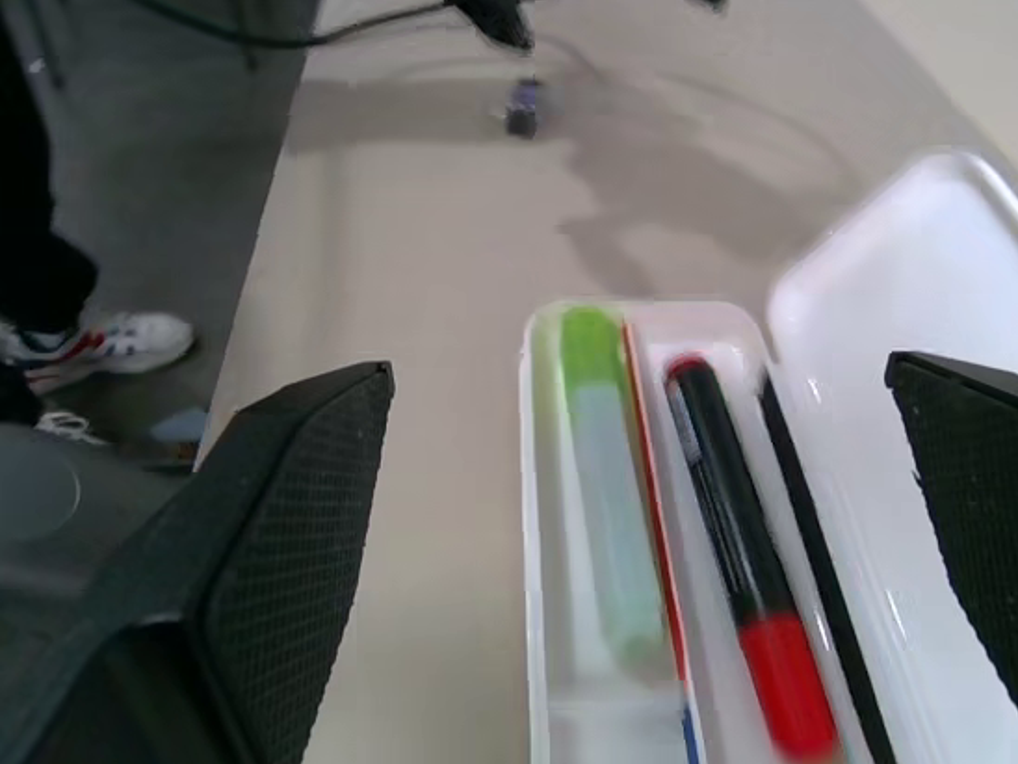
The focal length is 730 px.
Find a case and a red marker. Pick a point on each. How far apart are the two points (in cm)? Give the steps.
Case: pixel (560, 698), depth ≈ 20.4 cm
Red marker: pixel (742, 564), depth ≈ 21.0 cm
Offset in the image plane ≈ 6.3 cm
Depth offset = 21.0 − 20.4 = 0.6 cm
Distance = √(offset in the image plane² + depth offset²) = √(6.3² + 0.6²) = 6.3 cm
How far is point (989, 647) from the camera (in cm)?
7.9
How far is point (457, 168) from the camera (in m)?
0.373
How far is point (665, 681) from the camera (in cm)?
20.7
